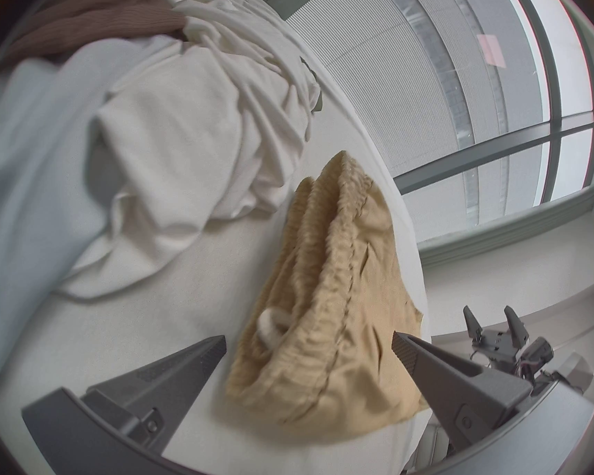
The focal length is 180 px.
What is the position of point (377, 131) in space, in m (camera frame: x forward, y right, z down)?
(1.037, 0.530, -0.719)

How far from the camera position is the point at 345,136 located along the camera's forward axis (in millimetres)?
365

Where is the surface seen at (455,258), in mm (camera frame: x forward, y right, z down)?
(1490, 1691, 203)

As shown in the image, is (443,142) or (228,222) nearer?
(228,222)

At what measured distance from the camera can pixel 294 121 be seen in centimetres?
10.6

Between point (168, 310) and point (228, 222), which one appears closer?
point (168, 310)

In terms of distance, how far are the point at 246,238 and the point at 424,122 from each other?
1406mm

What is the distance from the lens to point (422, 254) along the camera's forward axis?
1.60 m

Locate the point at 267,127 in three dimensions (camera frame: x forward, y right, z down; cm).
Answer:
(8.4, -1.5, -5.7)

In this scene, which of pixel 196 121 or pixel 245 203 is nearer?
pixel 196 121

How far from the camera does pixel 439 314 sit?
1411 millimetres

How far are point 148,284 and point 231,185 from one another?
0.192 feet

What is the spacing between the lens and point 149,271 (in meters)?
0.06

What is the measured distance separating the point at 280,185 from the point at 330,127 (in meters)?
0.27

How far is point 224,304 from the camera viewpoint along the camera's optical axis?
8.3 centimetres

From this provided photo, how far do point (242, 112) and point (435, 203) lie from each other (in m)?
1.66

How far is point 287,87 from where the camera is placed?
0.11 m

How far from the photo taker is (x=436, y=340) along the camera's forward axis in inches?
55.94

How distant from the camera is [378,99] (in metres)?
0.87

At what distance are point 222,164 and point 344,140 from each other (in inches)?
13.40

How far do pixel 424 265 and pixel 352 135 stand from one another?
1867 millimetres

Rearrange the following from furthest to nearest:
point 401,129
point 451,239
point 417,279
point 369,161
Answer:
point 451,239, point 401,129, point 417,279, point 369,161

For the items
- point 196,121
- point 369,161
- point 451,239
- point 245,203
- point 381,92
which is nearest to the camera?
point 196,121
